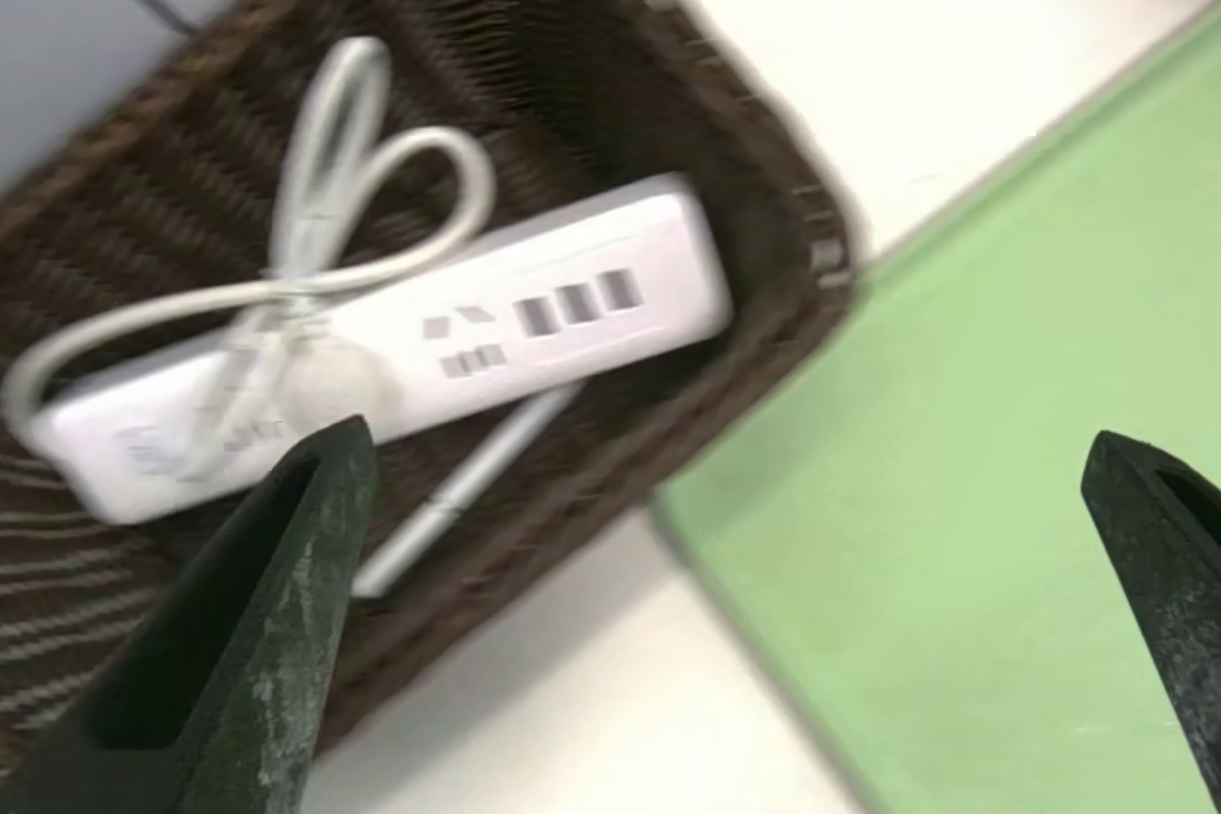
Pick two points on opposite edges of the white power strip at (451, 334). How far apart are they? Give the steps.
Real size ≈ 23.4 cm
Edge pixels: (58, 467), (712, 246)
Apparent size = sqrt((712 - 58)^2 + (467 - 246)^2) = 690 px
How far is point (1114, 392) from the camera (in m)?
0.334
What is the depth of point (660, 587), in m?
0.356
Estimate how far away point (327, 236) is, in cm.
30.0
